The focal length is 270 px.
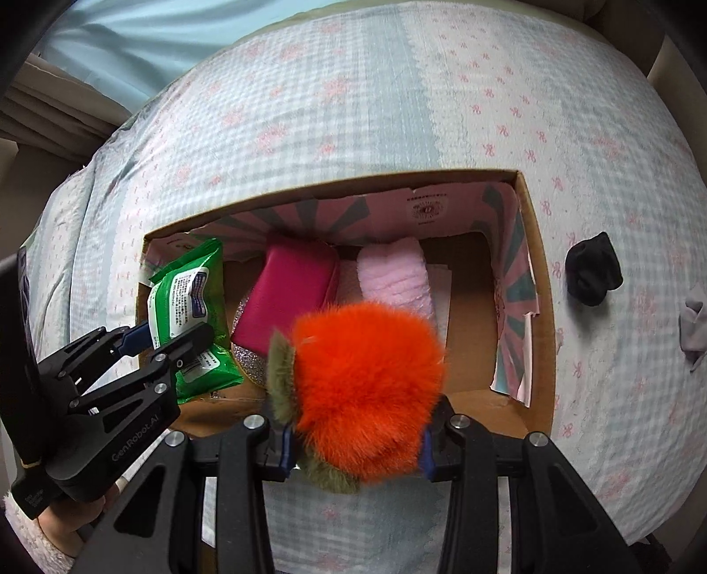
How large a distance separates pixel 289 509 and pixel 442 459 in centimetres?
27.2

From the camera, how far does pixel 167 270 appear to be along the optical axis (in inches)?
6.56

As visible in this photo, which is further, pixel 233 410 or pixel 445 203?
pixel 233 410

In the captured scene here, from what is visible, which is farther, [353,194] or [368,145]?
[368,145]

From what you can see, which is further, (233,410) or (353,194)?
(233,410)

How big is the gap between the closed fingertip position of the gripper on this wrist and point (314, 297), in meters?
0.08

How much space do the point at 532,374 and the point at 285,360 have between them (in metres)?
0.13

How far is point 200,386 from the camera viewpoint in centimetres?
15.2

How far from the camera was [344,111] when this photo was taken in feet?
0.85

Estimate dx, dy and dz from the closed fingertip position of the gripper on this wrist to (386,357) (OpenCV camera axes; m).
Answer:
(0.008, -0.020, -0.055)

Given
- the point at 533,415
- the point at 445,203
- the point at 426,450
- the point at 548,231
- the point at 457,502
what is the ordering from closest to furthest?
the point at 457,502
the point at 426,450
the point at 533,415
the point at 445,203
the point at 548,231

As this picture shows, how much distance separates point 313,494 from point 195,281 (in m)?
0.23

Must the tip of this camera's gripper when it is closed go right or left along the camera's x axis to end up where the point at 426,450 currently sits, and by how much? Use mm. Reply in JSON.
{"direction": "right", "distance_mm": 20}

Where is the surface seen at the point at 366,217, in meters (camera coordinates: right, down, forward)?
(0.008, -0.056, 0.177)

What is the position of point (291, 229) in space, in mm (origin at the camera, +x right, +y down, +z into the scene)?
(-49, -54, 204)

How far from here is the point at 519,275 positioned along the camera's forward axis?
142 millimetres

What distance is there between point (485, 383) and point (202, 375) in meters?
0.21

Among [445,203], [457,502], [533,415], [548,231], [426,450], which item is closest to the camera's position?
[457,502]

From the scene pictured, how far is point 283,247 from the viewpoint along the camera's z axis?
20.0cm

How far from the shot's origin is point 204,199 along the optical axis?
0.30 meters

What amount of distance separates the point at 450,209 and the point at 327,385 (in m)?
0.15

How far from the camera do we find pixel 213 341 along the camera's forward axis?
0.542 feet

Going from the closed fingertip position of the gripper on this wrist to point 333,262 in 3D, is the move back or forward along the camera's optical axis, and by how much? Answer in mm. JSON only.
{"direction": "forward", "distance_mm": 78}

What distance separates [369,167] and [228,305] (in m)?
0.20

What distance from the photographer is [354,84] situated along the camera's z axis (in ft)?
0.85

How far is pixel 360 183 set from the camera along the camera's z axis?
0.484 ft

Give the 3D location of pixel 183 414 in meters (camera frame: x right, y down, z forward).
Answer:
(-0.155, 0.105, 0.194)
